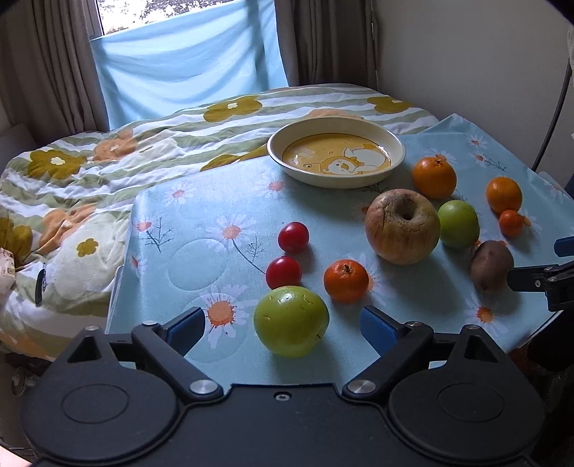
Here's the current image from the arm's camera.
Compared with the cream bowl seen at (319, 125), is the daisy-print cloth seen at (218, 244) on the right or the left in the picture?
left
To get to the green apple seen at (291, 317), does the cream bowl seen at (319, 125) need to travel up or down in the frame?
down
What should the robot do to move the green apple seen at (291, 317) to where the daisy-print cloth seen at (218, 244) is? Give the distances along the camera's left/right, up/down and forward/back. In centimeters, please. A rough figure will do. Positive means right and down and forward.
-8, -5, +12
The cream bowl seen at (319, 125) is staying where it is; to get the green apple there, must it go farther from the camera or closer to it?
farther
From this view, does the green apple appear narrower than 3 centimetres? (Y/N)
N.
